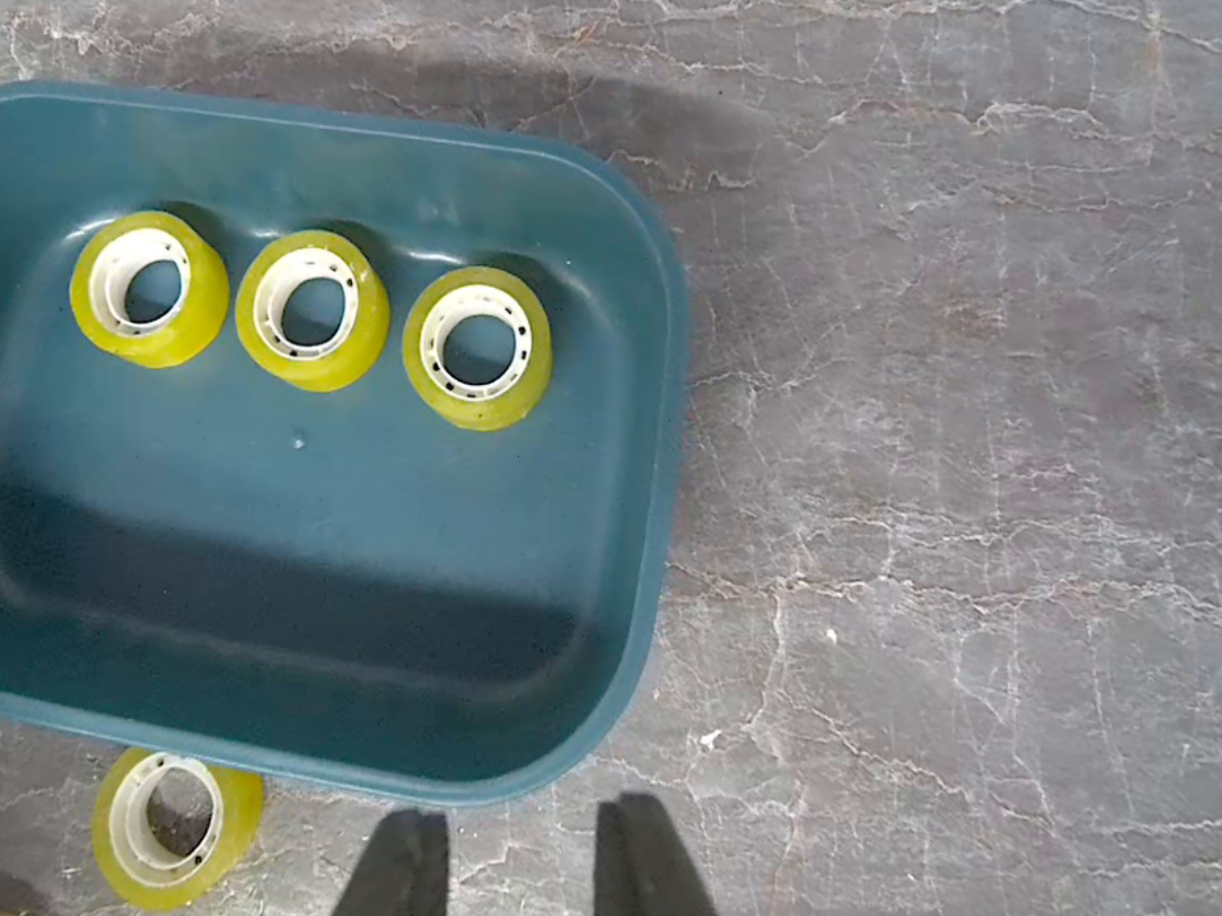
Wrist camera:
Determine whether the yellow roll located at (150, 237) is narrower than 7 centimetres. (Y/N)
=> Y
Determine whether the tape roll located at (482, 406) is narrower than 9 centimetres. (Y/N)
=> Y
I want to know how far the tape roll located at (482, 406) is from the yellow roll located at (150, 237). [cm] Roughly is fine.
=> About 13 centimetres
